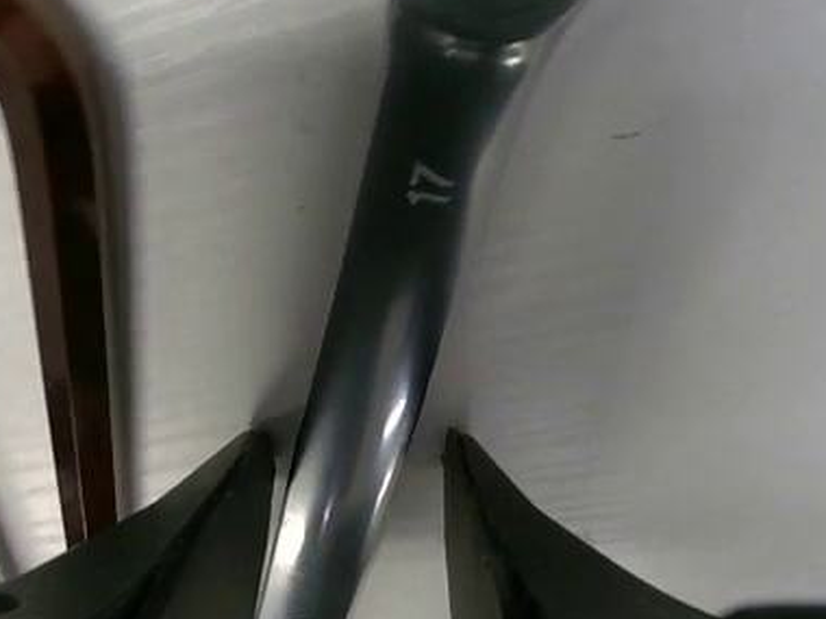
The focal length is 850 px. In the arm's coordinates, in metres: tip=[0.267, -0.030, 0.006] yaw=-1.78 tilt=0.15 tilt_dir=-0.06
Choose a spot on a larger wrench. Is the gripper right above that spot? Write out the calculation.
Larger wrench: at (392, 261)
Going straight down, the gripper lands at: (355, 455)
Error right in the picture ≈ 0.007 m
Error up in the picture ≈ 0.045 m
Picture right, in the arm's axes = (cos(yaw), sin(yaw)) = (cos(-1.78), sin(-1.78)) = (-0.208, -0.978)
Picture up, in the arm's axes = (-sin(yaw), cos(yaw)) = (0.978, -0.208)
Move = error right × picture right + error up × picture up = 0.007 × (-0.208, -0.978) + 0.045 × (0.978, -0.208) = (0.043, -0.016) m
Goal = tip + move = (0.267, -0.030) + (0.043, -0.016) = (0.310, -0.046) m
Length of the move = √(0.043² + (-0.016)²) = 0.046 m
Lined up (within 0.02 m)? 0.046 ≥ 0.02, so no
